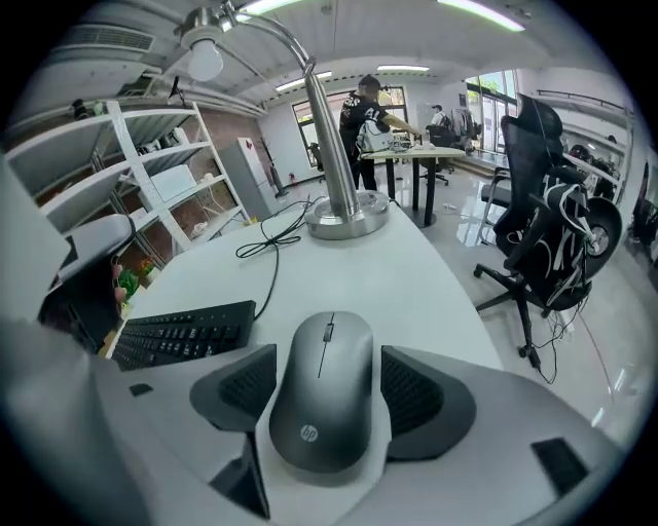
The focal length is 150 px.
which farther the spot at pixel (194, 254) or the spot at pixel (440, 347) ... the spot at pixel (194, 254)
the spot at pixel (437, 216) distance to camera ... 1600 millimeters
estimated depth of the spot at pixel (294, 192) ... 4141 millimeters
